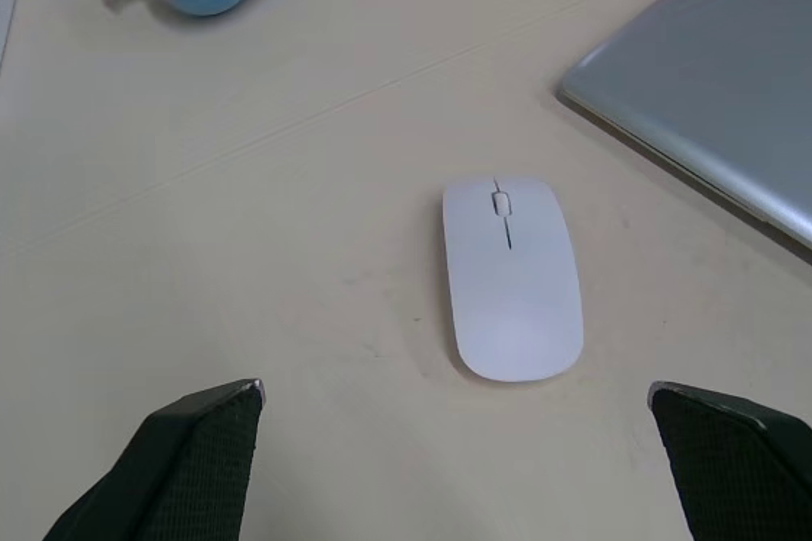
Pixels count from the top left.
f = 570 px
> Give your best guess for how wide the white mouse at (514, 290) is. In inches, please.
About 2.2 inches
